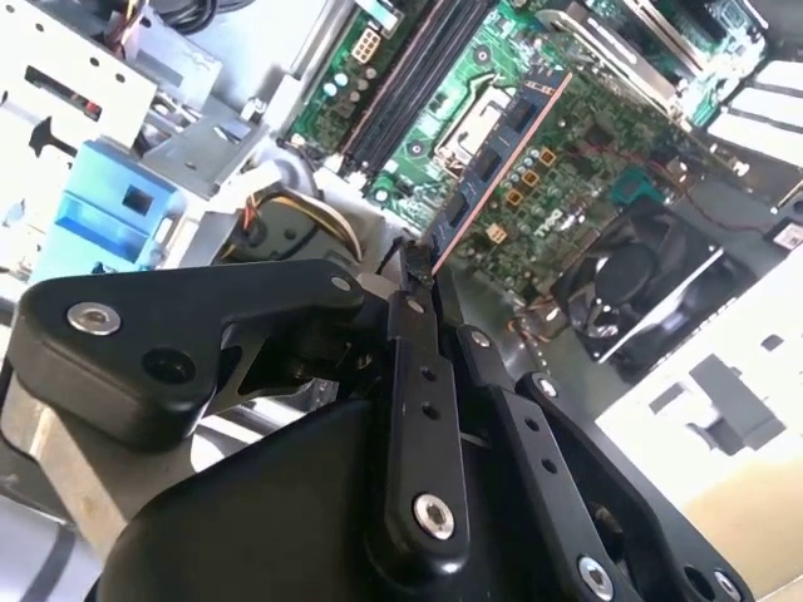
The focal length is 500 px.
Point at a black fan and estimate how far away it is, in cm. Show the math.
Pixel: (654, 276)
Endpoints: (586, 346), (700, 232)
Size in pixels = √((700 − 586)² + (346 − 232)²) = 161 px
Physical size ≈ 9.1 cm
Depth = focal length × physical size ÷ size in pixels = 500 × 9.1 ÷ 161 = 28.3 cm
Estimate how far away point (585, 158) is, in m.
0.372
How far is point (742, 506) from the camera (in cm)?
62.1
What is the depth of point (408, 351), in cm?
9.7
